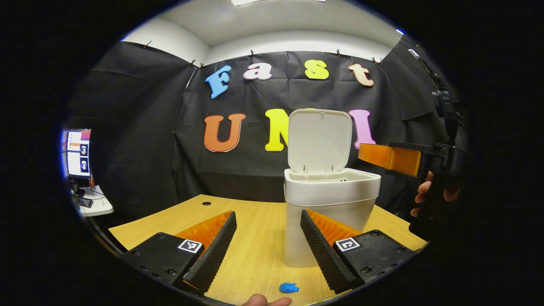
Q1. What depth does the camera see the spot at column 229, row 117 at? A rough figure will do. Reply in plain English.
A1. The spot at column 229, row 117 sits 829 mm from the camera.

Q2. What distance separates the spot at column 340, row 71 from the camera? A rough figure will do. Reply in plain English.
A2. The spot at column 340, row 71 lies at roughly 745 mm from the camera.

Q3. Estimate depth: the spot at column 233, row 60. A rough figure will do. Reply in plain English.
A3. The camera is separated from the spot at column 233, row 60 by 861 mm.

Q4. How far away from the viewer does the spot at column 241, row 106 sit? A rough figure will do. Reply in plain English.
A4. The estimated depth of the spot at column 241, row 106 from the camera is 831 mm.

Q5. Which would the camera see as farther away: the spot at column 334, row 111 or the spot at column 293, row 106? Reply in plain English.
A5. Between the spot at column 334, row 111 and the spot at column 293, row 106, the object deeper in the scene is the spot at column 293, row 106.

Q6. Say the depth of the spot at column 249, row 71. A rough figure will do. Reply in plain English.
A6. From the viewpoint of this photo, the spot at column 249, row 71 is 836 mm away.

